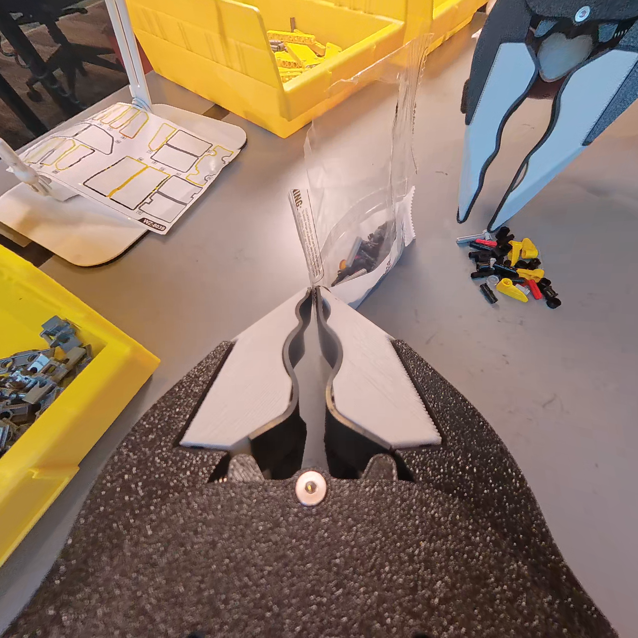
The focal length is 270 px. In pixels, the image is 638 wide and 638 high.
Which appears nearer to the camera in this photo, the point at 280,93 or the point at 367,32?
the point at 280,93

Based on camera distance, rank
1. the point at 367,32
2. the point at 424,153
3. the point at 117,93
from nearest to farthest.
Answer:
the point at 424,153, the point at 367,32, the point at 117,93

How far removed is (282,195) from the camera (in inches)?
10.30

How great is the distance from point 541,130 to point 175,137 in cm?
39.8

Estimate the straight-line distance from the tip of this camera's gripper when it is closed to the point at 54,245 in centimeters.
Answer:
25.1

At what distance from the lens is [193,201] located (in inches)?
10.04

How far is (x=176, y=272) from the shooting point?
22.2 centimetres

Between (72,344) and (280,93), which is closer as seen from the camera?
(72,344)

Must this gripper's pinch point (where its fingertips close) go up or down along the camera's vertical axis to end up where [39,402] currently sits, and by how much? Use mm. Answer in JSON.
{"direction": "down", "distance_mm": 66}

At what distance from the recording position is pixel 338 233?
0.427 feet

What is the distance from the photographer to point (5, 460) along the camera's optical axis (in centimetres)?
11.4

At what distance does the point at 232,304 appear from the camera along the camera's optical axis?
0.21 m

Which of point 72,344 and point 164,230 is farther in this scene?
point 164,230

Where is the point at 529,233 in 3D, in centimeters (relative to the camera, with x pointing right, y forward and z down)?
(18.0, 22.9, -7.3)

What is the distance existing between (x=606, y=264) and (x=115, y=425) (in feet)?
1.22

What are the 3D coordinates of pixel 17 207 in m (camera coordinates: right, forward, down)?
(-0.292, 0.259, -0.107)

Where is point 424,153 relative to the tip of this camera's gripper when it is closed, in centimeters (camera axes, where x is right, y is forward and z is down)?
(11.2, 13.1, -16.1)

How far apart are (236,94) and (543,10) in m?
0.28

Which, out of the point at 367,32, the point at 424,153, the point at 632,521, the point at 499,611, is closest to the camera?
the point at 499,611

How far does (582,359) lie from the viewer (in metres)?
0.18

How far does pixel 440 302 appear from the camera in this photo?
20.1 centimetres

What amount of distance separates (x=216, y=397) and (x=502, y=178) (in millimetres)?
322

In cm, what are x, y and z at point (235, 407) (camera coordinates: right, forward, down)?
(-2.3, 7.3, 2.4)

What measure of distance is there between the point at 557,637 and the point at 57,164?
1.279 feet

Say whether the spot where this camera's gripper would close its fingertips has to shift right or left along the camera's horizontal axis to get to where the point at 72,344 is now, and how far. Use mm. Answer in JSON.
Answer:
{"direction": "left", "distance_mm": 173}

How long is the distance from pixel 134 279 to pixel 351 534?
245mm

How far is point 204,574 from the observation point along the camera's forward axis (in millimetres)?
42
